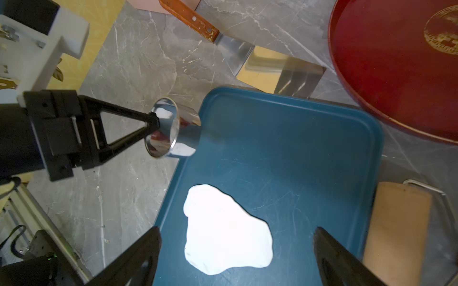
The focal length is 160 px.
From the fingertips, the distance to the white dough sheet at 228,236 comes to 15 cm.
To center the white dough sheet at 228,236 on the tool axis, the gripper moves 1 cm to the left and 13 cm down.
